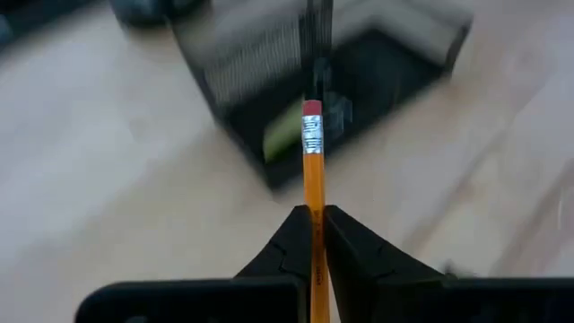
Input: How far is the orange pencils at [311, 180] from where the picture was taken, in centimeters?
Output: 10.2 centimeters
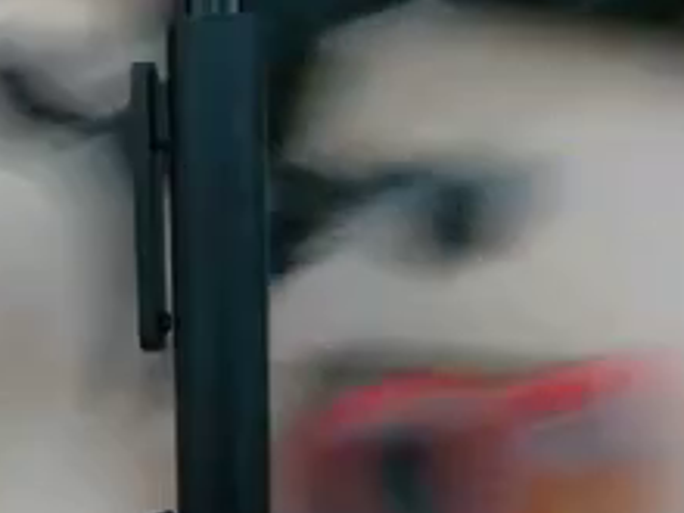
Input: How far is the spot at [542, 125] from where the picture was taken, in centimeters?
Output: 47.6 centimeters
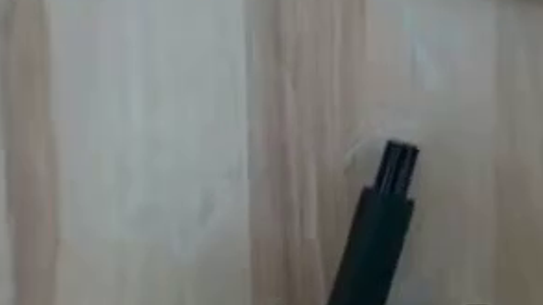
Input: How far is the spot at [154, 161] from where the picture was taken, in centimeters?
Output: 11.5 centimeters
